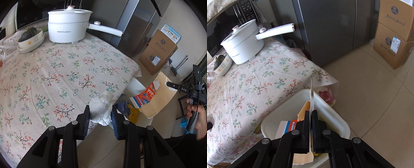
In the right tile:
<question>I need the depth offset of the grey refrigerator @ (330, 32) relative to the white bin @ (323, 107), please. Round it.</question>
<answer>about 0.20 m</answer>
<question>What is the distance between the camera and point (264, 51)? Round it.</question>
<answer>about 0.42 m</answer>
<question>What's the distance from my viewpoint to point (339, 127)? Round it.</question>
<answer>about 0.27 m</answer>
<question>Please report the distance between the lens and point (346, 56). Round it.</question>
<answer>about 0.74 m</answer>
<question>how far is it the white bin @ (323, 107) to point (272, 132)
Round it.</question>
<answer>about 0.21 m</answer>
